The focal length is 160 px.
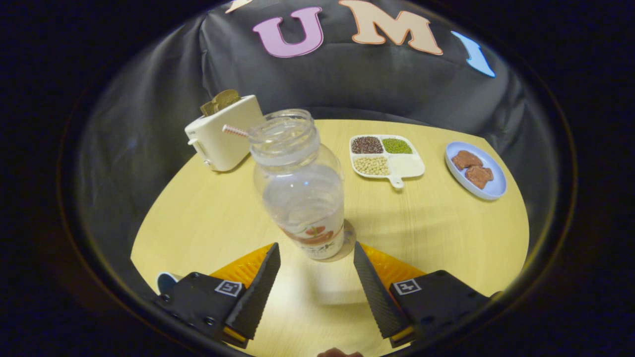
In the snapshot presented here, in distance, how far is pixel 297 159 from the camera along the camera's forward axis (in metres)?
0.082

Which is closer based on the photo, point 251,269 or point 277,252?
point 251,269

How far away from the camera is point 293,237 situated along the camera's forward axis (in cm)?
12.7

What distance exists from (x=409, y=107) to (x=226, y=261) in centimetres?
73.9

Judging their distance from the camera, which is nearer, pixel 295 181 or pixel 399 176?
pixel 295 181

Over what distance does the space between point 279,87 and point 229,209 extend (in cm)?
61.1

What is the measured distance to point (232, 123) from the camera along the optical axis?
12.80 inches

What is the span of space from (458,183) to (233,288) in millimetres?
391

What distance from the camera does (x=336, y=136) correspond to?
421 mm

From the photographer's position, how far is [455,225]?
19.5 centimetres

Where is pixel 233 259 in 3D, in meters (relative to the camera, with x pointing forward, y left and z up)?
(0.208, 0.142, -0.138)

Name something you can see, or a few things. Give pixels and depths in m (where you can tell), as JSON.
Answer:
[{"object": "divided tray", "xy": [386, 155], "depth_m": 0.316}, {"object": "bottle", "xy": [302, 188], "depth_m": 0.091}, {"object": "round coaster", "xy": [349, 243], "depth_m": 0.208}, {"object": "bench", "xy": [208, 218], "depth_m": 0.275}, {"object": "toaster", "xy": [223, 131]}]

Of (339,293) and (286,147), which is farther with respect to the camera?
(339,293)

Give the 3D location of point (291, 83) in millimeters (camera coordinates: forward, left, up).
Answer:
(540, 125, 485)

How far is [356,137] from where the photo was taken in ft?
1.256

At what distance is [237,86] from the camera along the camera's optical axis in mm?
588

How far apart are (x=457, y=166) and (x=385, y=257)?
1.027ft

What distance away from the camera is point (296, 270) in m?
0.191
